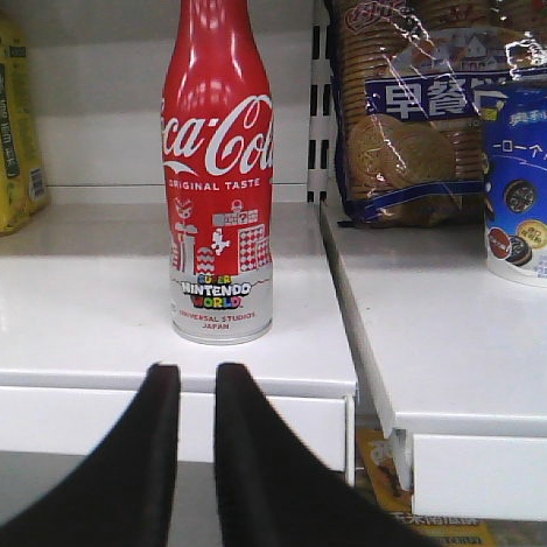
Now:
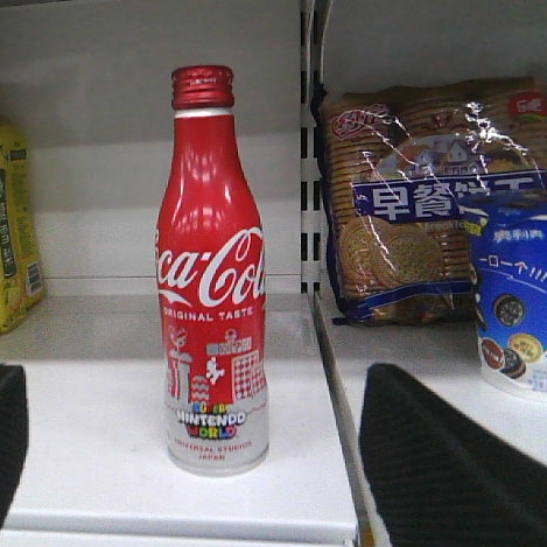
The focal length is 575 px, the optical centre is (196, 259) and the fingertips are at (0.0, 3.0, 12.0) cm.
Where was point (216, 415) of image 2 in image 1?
[221, 286]
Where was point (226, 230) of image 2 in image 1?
[235, 94]
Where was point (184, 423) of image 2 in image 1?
[189, 294]
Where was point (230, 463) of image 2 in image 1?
[234, 332]
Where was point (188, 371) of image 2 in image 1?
[193, 243]
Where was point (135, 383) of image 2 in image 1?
[140, 273]
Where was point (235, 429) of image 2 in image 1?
[239, 300]
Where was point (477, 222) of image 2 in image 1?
[493, 106]
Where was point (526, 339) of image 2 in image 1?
[535, 226]
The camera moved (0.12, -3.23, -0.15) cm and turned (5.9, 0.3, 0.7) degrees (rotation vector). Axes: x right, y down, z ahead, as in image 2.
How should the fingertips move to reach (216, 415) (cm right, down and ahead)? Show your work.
In image 1: (221, 286)
Lens distortion: small
Corrected for the turn = (221, 286) rotated by (-5.9, -0.3, -0.7) degrees = (219, 346)
Disparity in y = 346 − 415 = -69 px
Pixels from centre = 346 − 259 = 87 px
Depth = (focal length × move down − pixels from centre × move ahead) / disparity = (575 × (-3.23) − 87 × (-0.15)) / (-69) = (-1857.25 − (-13.05)) / (-69) = -1844.2 / (-69) = 26.7 cm
Right of the camera = (x − centre x) × depth / focal length = (216 − 196) × 26.7 / 575 = 0.9 cm
Down from the camera = (y − centre y) × depth / focal length = (415 − 259) × 26.7 / 575 = 7.2 cm
From the fingertips = (right, down, depth) − fingertips = (0.9, 7.2, 26.7) − (0.0, 3.0, 12.0) = (0.9, 4.2, 14.7) cm
Between the fingers? no
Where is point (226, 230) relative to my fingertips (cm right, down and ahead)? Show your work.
In image 1: (235, 94)
Lens distortion: small
Corrected for the turn = (235, 94) rotated by (-5.9, -0.3, -0.7) degrees = (229, 156)
Disparity in y = 156 − 230 = -74 px
Pixels from centre = 156 − 259 = -103 px
Depth = (focal length × move down − pixels from centre × move ahead) / disparity = (575 × (-3.23) − (-103) × (-0.15)) / (-74) = (-1857.25 − 15.45) / (-74) = -1872.7 / (-74) = 25.3 cm
Right of the camera = (x − centre x) × depth / focal length = (226 − 196) × 25.3 / 575 = 1.3 cm
Down from the camera = (y − centre y) × depth / focal length = (230 − 259) × 25.3 / 575 = -1.3 cm
From the fingertips = (right, down, depth) − fingertips = (1.3, -1.3, 25.3) − (0.0, 3.0, 12.0) = (1.3, -4.3, 13.3) cm
Between the fingers? no
